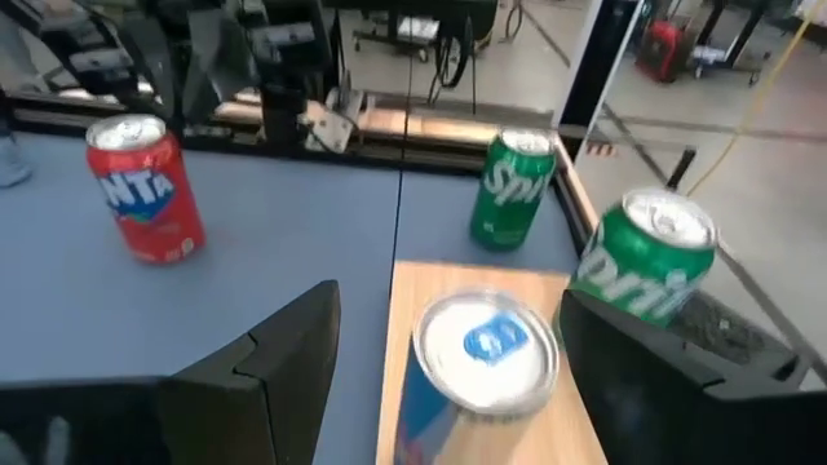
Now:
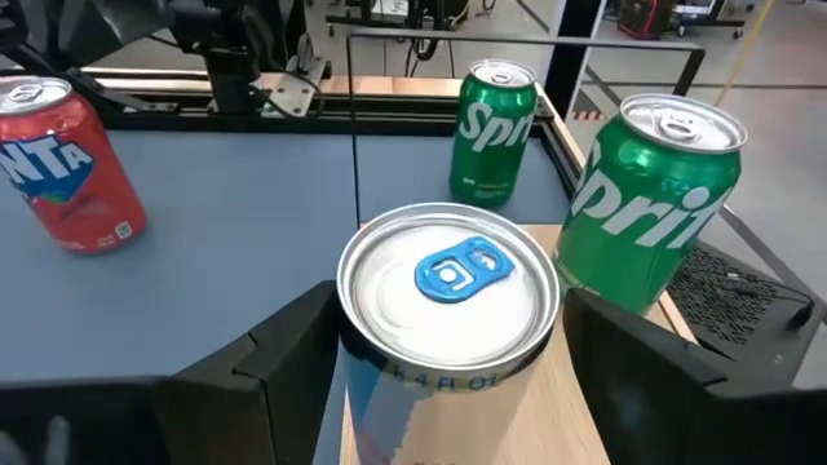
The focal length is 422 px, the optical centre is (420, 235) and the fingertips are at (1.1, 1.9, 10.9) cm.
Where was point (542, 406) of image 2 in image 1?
[540, 431]
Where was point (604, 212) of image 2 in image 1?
[603, 280]
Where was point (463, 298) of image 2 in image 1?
[493, 358]
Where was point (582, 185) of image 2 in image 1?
[587, 252]
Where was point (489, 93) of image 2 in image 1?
[513, 157]
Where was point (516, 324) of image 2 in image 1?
[527, 380]
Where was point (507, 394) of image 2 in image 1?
[516, 429]
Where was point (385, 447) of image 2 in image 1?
[429, 455]
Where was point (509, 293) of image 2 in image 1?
[524, 357]
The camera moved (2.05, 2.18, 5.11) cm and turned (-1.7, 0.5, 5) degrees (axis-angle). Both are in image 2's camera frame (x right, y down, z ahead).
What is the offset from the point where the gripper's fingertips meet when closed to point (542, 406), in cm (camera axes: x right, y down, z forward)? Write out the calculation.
Same point in image 1: (540, 431)
Lens distortion: small
Without the rotation = (540, 431) rotated by (1.7, -0.5, -5) degrees = (550, 405)
Shift in x = 550 − 542 = 8 px, too small to triangulate
Depth ≈ 21.6 cm
Right of the camera = (x − centre x) × depth / focal length = (542 − 420) × 21.6 / 422 = 6.2 cm
Down from the camera = (y − centre y) × depth / focal length = (406 − 235) × 21.6 / 422 = 8.8 cm
Offset = (right, down, depth) − fingertips = (6.2, 8.8, 21.6) − (1.1, 1.9, 10.9) = (5.1, 6.9, 10.7) cm
Is that point where the fingertips would close? no
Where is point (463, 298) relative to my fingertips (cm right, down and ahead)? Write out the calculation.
Same point in image 1: (493, 358)
Lens distortion: small
Without the rotation = (493, 358) rotated by (1.7, -0.5, -5) degrees = (498, 338)
Shift in y = 338 − 298 = 40 px
Pixels from centre = 338 − 235 = 103 px
Depth = (focal length × move down − pixels from centre × move ahead) / shift = (422 × 2.18 − 103 × 5.11) / 40 = (919.96 − 526.33) / 40 = 393.63 / 40 = 9.8 cm
Right of the camera = (x − centre x) × depth / focal length = (463 − 420) × 9.8 / 422 = 1.0 cm
Down from the camera = (y − centre y) × depth / focal length = (298 − 235) × 9.8 / 422 = 1.5 cm
Offset = (right, down, depth) − fingertips = (1.0, 1.5, 9.8) − (1.1, 1.9, 10.9) = (-0.1, -0.4, -1.1) cm
Is that point where the fingertips would close? yes
